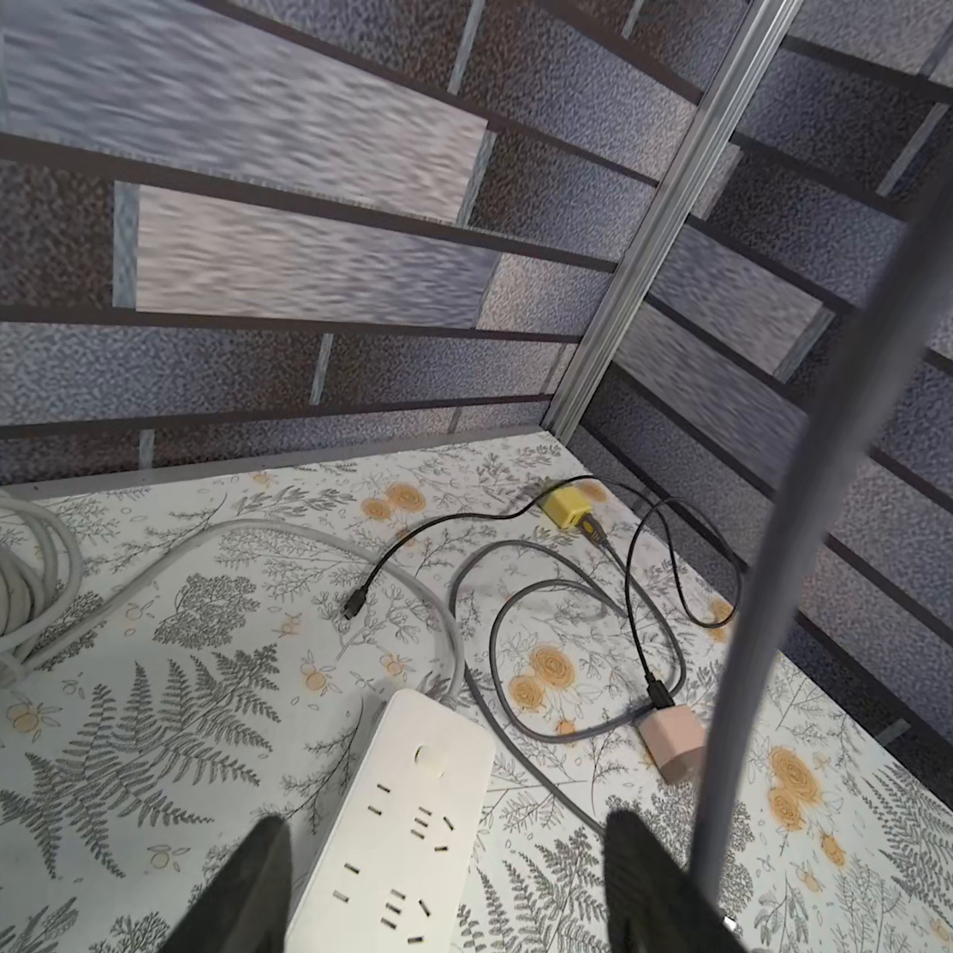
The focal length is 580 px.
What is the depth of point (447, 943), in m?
0.273
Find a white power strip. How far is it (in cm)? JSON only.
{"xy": [372, 929], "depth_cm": 26.5}
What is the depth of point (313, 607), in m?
0.424
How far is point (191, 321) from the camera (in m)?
0.443
